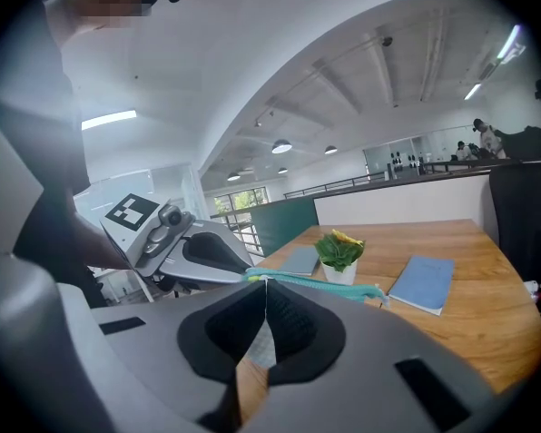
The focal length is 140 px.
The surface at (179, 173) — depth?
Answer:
3.06 m
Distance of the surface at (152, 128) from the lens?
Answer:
1.99 m
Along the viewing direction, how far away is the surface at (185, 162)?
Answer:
2.82 m
